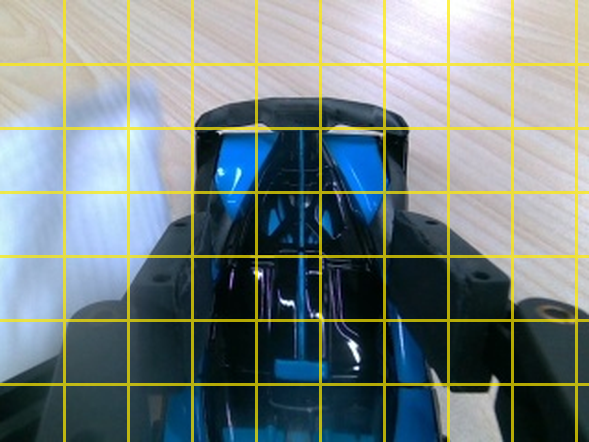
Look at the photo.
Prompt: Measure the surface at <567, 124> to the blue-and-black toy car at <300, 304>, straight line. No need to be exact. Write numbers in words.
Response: Fifteen centimetres.

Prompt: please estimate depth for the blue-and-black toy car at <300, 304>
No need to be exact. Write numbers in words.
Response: Nine centimetres.

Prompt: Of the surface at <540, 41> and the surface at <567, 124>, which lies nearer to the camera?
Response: The surface at <567, 124>.

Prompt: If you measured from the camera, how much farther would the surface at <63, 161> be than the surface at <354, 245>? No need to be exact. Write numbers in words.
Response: Seven centimetres.

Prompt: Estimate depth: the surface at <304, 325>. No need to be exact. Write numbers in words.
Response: Eight centimetres.

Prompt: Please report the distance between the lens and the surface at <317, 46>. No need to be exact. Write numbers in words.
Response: Twenty-one centimetres.

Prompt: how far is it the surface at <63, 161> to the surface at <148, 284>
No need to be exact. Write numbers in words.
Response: Thirteen centimetres.

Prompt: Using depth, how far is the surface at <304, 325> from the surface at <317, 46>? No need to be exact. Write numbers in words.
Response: Seventeen centimetres.

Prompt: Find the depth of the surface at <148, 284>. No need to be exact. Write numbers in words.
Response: Six centimetres.

